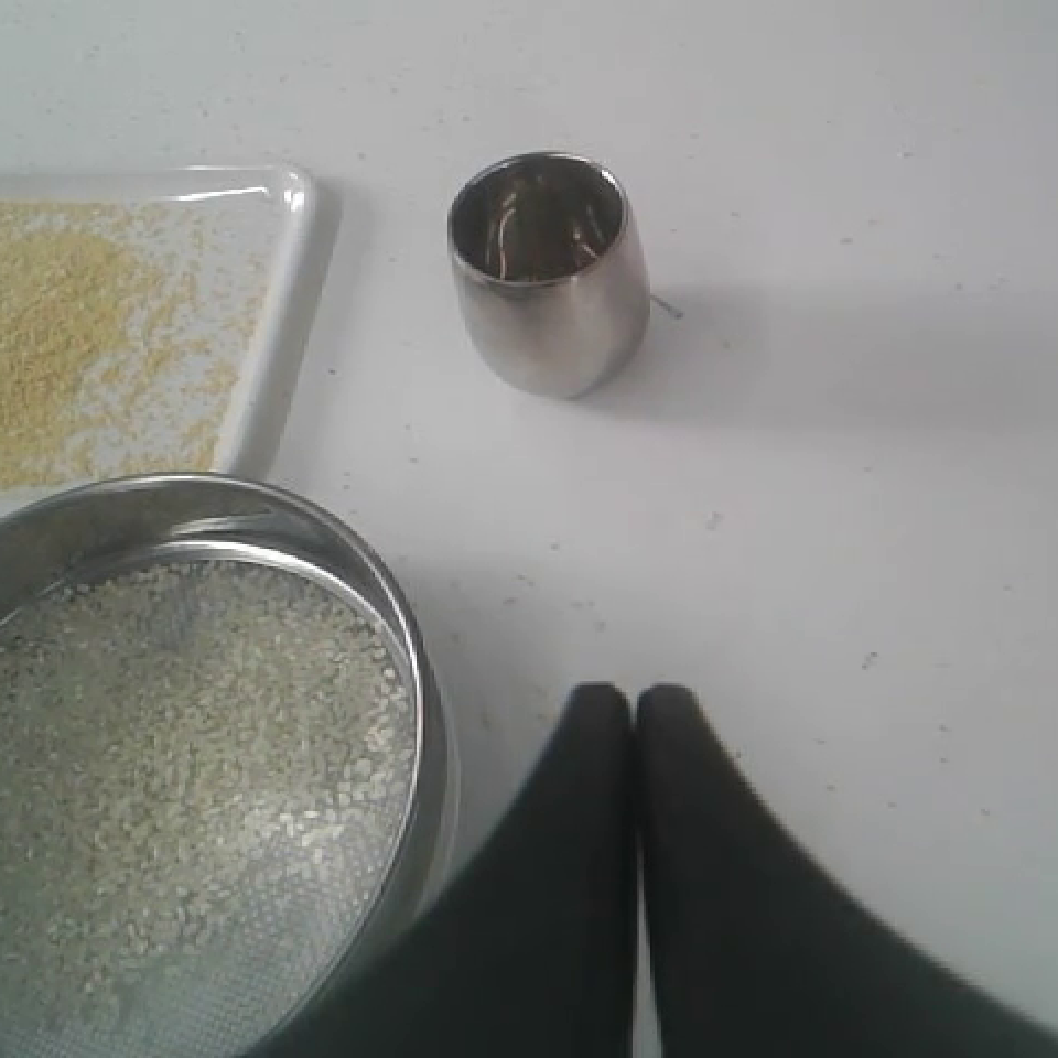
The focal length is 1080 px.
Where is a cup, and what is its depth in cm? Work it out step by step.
Pixel: (543, 241)
Opposite edges: (520, 155), (579, 393)
Apparent size = √((579 − 520)² + (393 − 155)²) = 245 px
Real size ≈ 9.4 cm
Depth = focal length × real size / apparent size = 1080 × 9.4 / 245 = 41.4 cm
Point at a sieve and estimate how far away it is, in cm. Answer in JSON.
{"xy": [181, 772], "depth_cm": 33.1}
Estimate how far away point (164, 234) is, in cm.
51.5
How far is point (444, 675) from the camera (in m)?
0.39
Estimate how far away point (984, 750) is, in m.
0.36
